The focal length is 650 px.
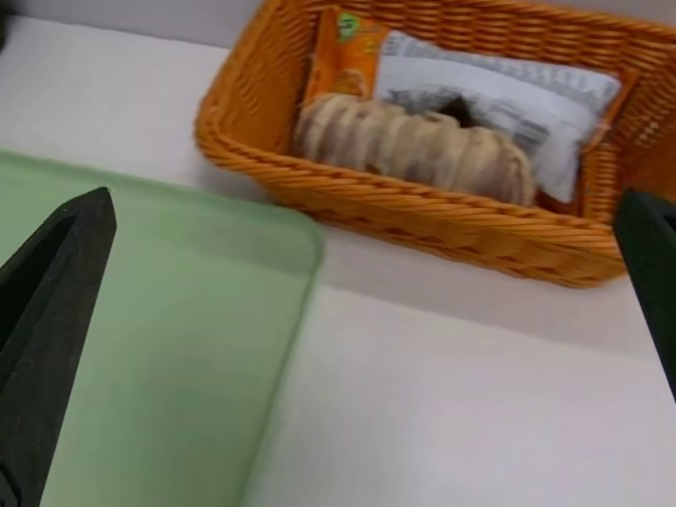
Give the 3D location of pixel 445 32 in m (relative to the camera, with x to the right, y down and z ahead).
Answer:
(0.077, -0.159, 0.468)

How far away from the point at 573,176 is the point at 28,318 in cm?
39.0

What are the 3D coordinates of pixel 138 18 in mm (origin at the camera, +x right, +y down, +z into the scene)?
(-173, -204, 550)

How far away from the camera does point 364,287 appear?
41.6cm

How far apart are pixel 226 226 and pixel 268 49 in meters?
0.123

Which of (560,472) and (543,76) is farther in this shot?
(543,76)

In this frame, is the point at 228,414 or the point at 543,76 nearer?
the point at 228,414

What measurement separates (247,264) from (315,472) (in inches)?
5.48

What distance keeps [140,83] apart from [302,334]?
0.273 metres

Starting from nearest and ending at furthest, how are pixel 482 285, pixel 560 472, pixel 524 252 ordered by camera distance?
pixel 560 472
pixel 524 252
pixel 482 285

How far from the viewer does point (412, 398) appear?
374 mm

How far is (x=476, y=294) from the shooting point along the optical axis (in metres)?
0.415

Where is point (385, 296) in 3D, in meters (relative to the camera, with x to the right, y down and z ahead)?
(0.029, 0.027, 0.413)

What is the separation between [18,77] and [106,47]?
3.09 inches

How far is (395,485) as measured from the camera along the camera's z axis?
34.4 centimetres

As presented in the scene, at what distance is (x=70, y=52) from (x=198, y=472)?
1.282 feet

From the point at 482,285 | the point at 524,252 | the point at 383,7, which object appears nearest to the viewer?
the point at 524,252

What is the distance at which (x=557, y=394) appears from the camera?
0.378m

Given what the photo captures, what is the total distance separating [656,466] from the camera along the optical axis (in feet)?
1.164

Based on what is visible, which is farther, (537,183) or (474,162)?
(537,183)

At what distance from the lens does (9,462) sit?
2.95 inches

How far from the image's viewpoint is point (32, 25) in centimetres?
57.2

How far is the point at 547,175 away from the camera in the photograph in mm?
416
